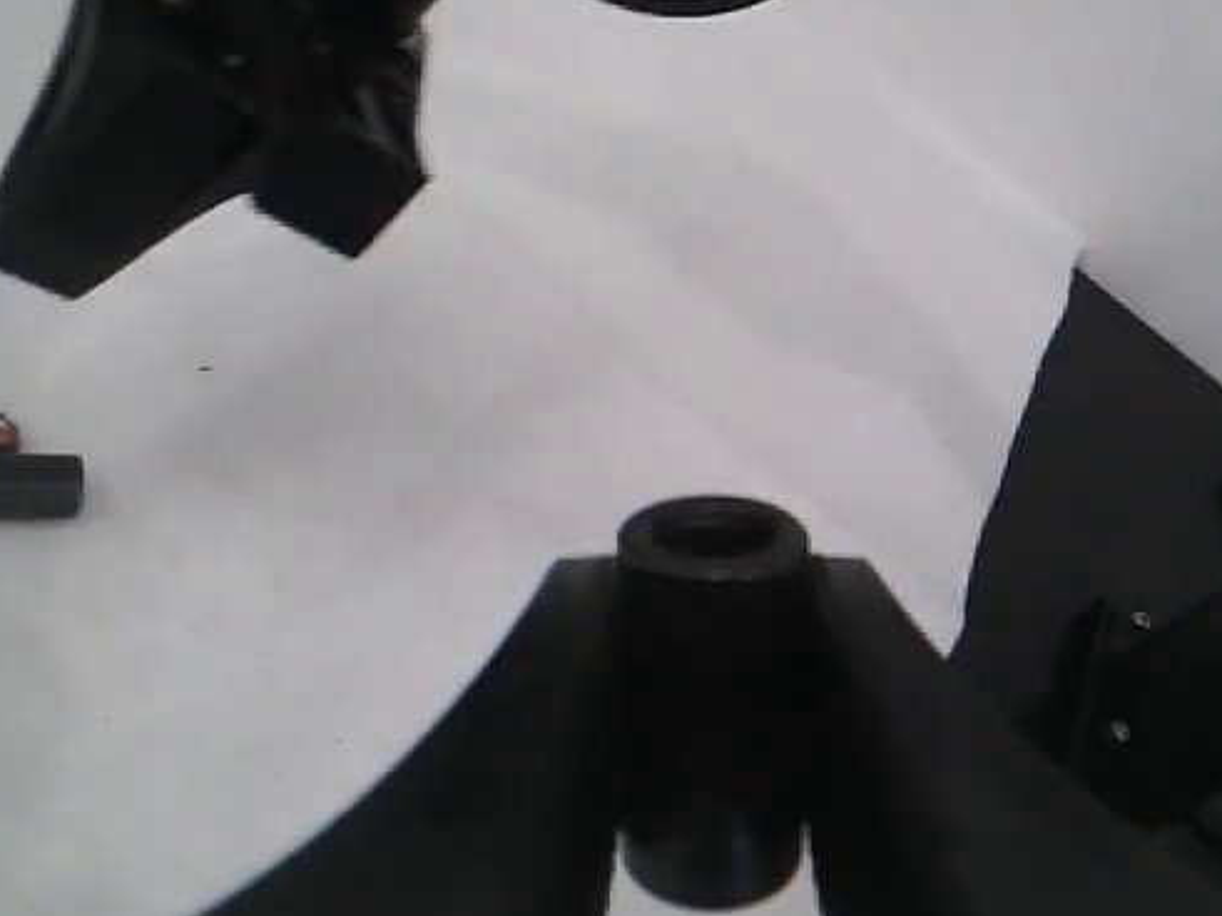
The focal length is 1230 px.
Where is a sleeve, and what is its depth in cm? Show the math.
Pixel: (710, 733)
Endpoints: (719, 496), (723, 909)
Size in the image = sqrt((723 - 719)^2 + (909 - 496)^2) = 413 px
Real size: about 3.6 cm
Depth = focal length * real size / size in the image = 1230 * 3.6 / 413 = 10.7 cm
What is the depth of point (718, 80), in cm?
68.2
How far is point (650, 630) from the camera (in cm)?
10.3
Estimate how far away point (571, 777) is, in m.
0.083
